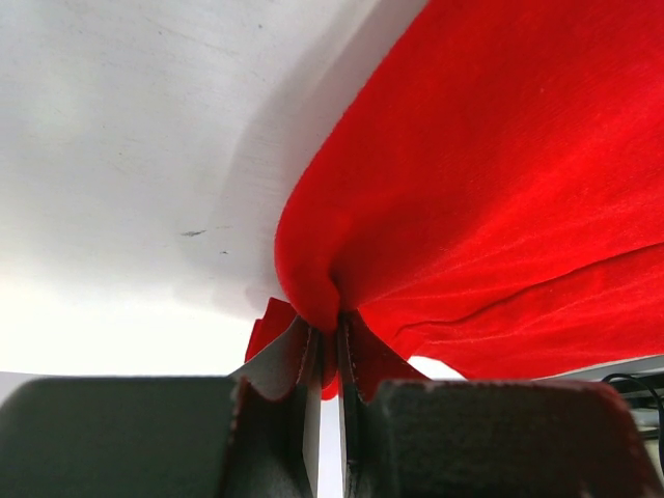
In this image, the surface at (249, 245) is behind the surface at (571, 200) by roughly 3.3 cm.
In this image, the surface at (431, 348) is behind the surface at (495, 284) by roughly 6.2 cm.
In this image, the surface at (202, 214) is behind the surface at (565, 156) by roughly 2.7 cm.
